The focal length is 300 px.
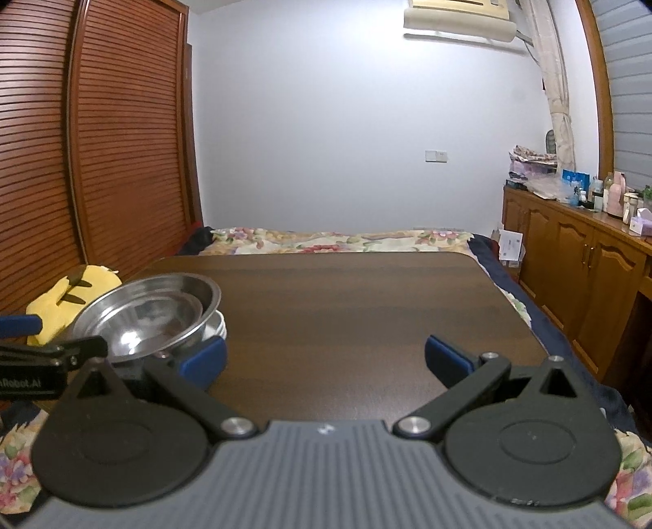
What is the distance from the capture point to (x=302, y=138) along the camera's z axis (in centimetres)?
204.8

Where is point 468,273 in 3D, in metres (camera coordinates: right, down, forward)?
(0.224, 0.010, 0.450)

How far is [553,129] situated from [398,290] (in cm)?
200.1

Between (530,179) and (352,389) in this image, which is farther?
(530,179)

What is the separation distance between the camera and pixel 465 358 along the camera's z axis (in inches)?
3.72

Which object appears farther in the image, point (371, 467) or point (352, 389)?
point (352, 389)

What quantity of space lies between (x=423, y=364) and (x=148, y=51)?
4.857ft

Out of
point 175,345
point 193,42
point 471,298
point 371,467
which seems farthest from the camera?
point 193,42

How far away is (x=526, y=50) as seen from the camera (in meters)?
1.504

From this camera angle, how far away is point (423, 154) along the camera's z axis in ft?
6.476

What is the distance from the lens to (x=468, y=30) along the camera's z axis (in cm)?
149.9

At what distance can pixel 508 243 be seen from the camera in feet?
5.866

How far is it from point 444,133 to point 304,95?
1045 millimetres

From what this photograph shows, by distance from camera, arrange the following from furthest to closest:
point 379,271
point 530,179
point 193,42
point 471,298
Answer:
point 193,42, point 530,179, point 379,271, point 471,298

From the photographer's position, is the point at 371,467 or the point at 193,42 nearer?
the point at 371,467

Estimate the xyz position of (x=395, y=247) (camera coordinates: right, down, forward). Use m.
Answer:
(0.304, -0.092, 1.357)

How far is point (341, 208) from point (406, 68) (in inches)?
46.42

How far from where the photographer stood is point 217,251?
1313 mm

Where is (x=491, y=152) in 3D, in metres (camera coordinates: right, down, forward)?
(1.194, -0.847, 1.875)

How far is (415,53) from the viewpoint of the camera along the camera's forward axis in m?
1.710

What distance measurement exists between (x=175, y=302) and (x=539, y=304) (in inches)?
72.76

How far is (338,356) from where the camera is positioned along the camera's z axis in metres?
0.292

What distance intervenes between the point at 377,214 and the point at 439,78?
1144 millimetres
